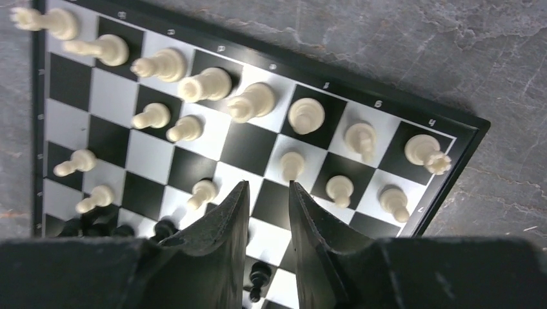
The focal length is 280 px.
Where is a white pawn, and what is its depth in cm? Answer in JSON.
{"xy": [292, 165], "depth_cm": 17.3}
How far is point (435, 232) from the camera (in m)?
0.19
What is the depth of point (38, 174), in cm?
21.1
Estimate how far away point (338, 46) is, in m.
0.17
